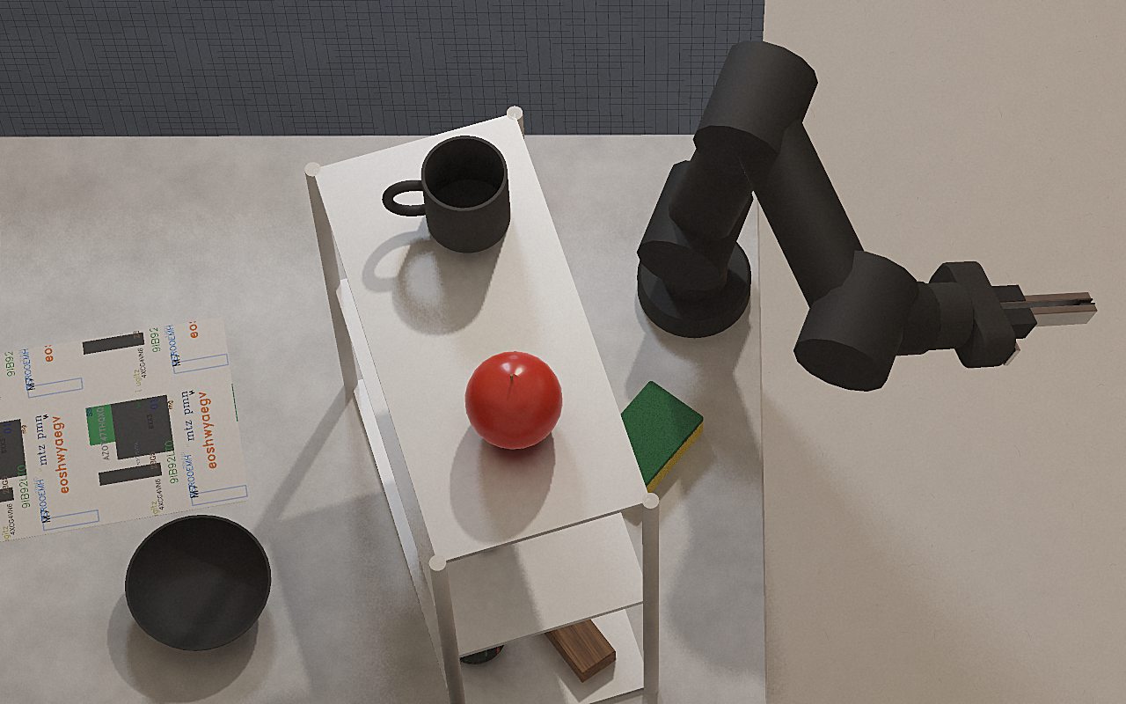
Prompt: Planning a pinch grasp on the bowl: how wide is it?
Response: 0.5 feet

Prompt: Teleop here, how wide is the mug at (x=460, y=194) so I can set the jaws?
Response: 0.3 feet

Prompt: Tell me the distance between the bowl at (x=198, y=583) and the mug at (x=460, y=194).
Response: 1.8 feet

